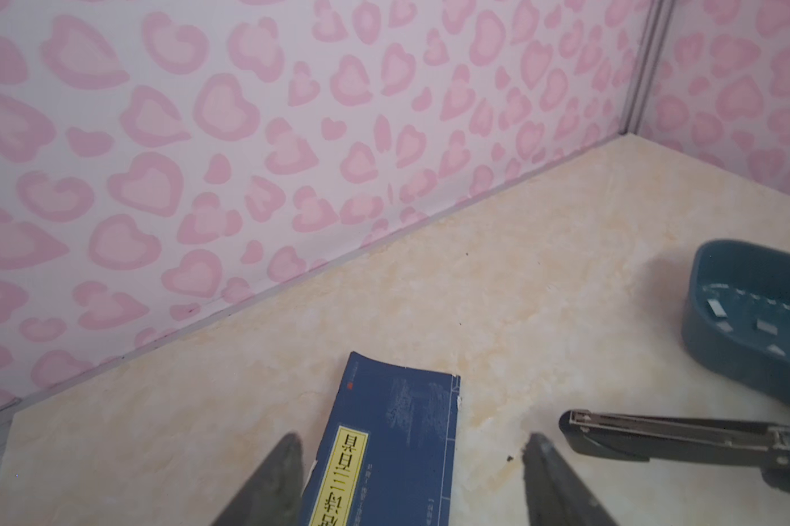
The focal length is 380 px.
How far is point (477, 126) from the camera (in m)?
0.657
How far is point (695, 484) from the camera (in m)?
0.340
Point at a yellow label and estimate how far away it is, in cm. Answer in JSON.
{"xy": [328, 524], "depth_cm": 32.2}
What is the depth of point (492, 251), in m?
0.590
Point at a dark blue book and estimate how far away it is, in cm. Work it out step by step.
Position in the image: (377, 493)
Opposite edges: (315, 462), (452, 474)
Size in pixels = sqrt((452 - 315)^2 + (474 - 462)^2) = 138 px
Physical size ≈ 12.7 cm
Depth = focal length * physical size / size in pixels = 380 * 12.7 / 138 = 35.0 cm
